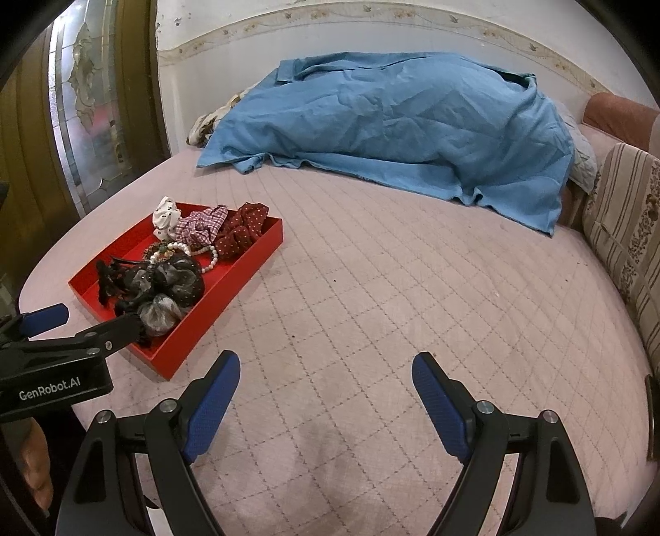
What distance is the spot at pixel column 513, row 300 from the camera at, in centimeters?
26.3 cm
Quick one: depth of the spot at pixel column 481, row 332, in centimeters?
23.2 cm
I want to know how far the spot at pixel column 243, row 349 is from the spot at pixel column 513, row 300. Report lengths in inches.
12.7 in
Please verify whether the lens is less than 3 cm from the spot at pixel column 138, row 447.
no
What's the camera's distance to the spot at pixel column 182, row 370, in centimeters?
19.0 cm
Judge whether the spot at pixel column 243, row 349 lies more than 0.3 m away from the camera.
no
